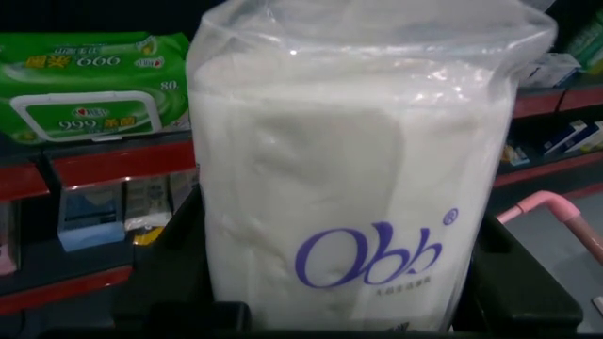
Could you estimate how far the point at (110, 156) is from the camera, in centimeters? 35.3 centimetres.
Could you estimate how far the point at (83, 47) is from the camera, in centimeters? 29.7 centimetres.
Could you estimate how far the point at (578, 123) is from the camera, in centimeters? 91.5 centimetres.
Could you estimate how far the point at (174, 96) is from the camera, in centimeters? 32.1 centimetres.
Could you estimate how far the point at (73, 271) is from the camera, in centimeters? 64.0 centimetres.
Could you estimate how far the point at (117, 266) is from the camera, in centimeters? 66.4 centimetres.
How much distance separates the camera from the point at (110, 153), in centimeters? 35.3 centimetres.
